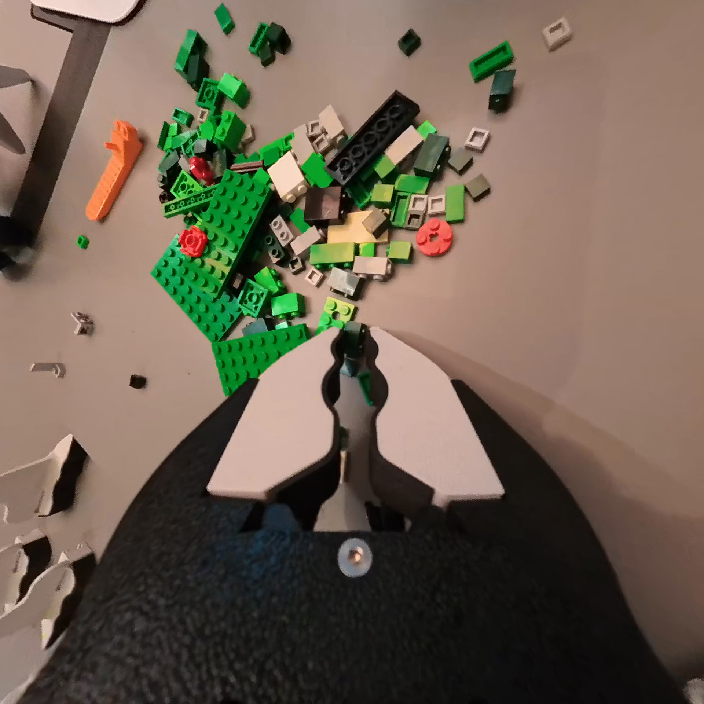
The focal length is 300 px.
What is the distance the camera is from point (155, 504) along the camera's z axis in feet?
0.198

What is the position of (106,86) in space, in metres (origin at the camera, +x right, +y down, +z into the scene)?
(-0.187, -0.202, 0.225)

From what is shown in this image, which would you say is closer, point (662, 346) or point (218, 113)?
point (662, 346)

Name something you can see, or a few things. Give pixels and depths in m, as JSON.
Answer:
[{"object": "small dark green brick", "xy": [352, 337], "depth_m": 0.142}, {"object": "red round plate", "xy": [434, 238], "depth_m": 0.137}, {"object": "orange brick separator", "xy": [114, 171], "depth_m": 0.209}, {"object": "grey table", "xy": [571, 266], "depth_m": 0.119}, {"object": "long black plate", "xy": [375, 140], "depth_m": 0.138}]

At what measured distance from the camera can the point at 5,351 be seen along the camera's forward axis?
266 millimetres

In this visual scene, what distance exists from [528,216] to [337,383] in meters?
0.107

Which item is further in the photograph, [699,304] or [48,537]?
[48,537]

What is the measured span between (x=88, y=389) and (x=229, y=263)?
16.8cm

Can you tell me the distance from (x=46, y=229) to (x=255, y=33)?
230 millimetres

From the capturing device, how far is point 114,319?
0.214m

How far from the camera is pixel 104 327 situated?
0.717 feet

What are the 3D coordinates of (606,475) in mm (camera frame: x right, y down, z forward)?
(97, 47, 113)

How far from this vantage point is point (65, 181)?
24.0 cm

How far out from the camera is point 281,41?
0.164 meters

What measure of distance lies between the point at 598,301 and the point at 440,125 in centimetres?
10.4

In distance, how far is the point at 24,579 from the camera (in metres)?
0.271

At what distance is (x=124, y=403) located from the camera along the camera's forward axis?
208 mm

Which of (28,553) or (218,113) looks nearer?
(218,113)
